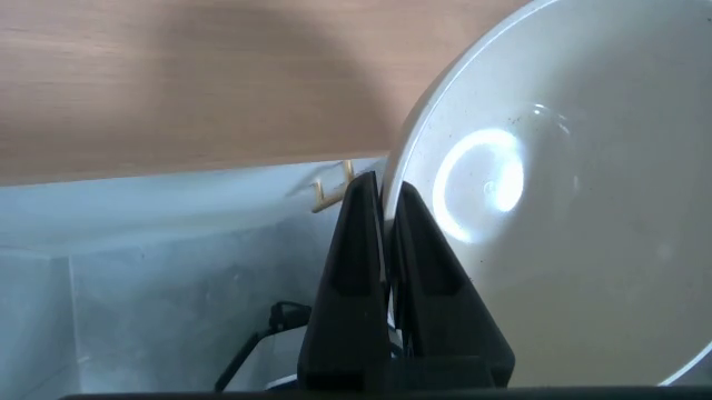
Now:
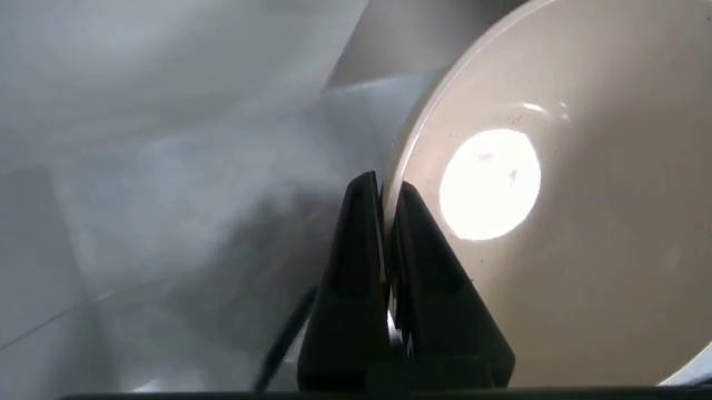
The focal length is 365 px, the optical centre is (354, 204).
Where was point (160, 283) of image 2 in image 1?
[134, 350]
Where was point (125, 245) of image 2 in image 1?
[112, 317]
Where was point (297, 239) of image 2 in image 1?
[246, 318]
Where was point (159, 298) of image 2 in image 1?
[131, 362]
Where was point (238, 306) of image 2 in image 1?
[193, 371]
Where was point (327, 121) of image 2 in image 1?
[278, 233]
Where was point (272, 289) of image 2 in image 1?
[222, 358]
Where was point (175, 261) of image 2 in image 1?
[149, 332]
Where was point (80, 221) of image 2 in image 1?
[81, 297]
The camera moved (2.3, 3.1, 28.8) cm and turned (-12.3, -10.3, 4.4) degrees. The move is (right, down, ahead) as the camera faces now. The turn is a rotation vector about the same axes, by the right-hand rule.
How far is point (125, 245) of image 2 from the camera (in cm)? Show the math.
Match in image 1: (112, 317)
Lens distortion: small
Without the rotation = (112, 317) rotated by (12.3, 10.3, -4.4) degrees = (210, 242)
Disparity in x = 210 - 125 = 85 px
Pixels from centre = 210 - 354 = -144 px
Depth = (focal length × move right - pixels from centre × move ahead) / disparity = (365 × 2.3 - (-144) × 28.8) / 85 = (839.5 - (-4147.2)) / 85 = 4986.7 / 85 = 58.7 cm
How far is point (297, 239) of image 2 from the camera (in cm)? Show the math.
Match in image 1: (246, 318)
Lens distortion: small
Without the rotation = (246, 318) rotated by (12.3, 10.3, -4.4) degrees = (323, 239)
Disparity in x = 323 - 297 = 26 px
Pixels from centre = 323 - 354 = -31 px
Depth = (focal length × move right - pixels from centre × move ahead) / disparity = (365 × 2.3 - (-31) × 28.8) / 26 = (839.5 - (-892.8)) / 26 = 1732.3 / 26 = 66.6 cm
